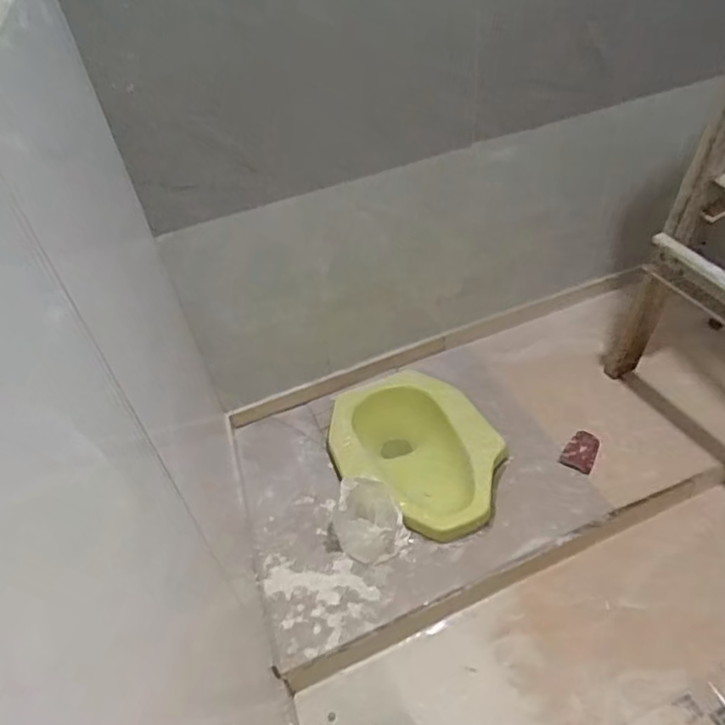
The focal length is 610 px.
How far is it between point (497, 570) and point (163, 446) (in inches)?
28.57

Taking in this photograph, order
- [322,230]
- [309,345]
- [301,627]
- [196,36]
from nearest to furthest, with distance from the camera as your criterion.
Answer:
[196,36]
[301,627]
[322,230]
[309,345]

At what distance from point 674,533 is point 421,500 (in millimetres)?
535

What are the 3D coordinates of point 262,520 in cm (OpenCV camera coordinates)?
(-21.5, 34.2, 131.1)

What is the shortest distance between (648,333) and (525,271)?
0.346m

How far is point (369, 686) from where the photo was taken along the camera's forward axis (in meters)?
1.122

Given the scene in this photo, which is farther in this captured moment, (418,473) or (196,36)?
(418,473)

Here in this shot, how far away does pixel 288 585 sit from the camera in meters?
1.202

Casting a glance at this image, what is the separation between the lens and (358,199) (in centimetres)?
128.3

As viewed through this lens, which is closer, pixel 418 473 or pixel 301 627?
pixel 301 627

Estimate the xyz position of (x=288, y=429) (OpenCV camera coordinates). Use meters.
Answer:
(-0.181, 0.164, 1.476)

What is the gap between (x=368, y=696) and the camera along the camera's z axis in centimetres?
111.2

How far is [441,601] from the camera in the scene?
3.825 feet

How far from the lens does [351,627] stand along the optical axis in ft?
3.724

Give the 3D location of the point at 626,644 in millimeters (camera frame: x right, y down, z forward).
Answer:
(495, 530, 1141)

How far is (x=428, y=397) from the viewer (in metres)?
1.482

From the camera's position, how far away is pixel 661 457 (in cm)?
134.7

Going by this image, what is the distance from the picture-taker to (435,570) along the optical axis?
1201mm

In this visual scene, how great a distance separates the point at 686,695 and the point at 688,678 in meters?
0.032

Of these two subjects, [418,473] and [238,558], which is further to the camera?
[418,473]

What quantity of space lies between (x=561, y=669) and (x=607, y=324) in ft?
2.953

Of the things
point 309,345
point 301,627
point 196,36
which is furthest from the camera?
point 309,345

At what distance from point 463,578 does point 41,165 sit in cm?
106.2
